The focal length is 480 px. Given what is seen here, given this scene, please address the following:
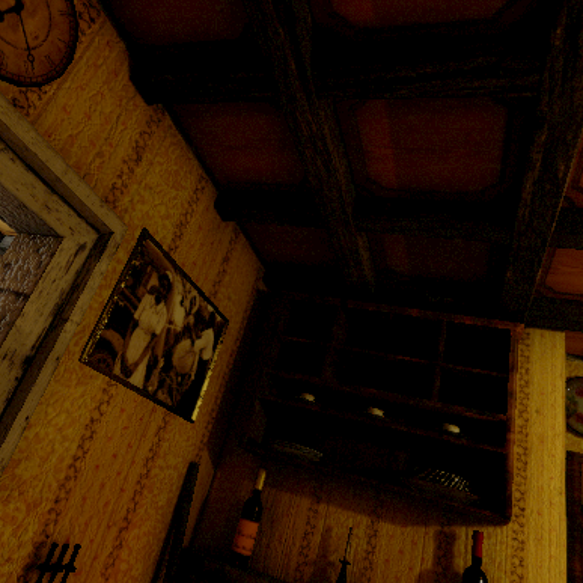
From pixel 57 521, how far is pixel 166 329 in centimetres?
85

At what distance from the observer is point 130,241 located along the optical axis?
1984mm

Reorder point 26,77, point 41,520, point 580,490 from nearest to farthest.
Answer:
point 26,77 → point 41,520 → point 580,490

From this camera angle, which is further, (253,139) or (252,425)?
(252,425)

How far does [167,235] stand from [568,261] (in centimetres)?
193

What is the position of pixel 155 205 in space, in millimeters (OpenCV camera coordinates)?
(-606, -391, 2103)

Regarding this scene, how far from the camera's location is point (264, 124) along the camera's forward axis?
2.03 m

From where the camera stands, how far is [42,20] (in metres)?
1.43

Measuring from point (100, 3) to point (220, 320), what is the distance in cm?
170

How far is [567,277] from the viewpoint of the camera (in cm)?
250

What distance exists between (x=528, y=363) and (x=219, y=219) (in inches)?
75.9

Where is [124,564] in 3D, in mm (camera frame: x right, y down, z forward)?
(-751, 1198, 2291)

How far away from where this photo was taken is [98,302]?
1871 millimetres

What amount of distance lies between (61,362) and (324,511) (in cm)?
170

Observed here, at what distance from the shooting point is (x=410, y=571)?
100 inches

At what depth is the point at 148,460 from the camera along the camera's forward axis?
92.4 inches

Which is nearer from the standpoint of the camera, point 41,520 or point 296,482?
point 41,520

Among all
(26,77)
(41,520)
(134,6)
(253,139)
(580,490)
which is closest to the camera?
(26,77)

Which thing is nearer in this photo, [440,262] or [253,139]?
[253,139]

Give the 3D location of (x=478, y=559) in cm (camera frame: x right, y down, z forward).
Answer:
(85, 121, 238)

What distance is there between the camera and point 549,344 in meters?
2.84

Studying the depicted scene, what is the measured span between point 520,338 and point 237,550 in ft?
6.19

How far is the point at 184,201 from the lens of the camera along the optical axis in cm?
230
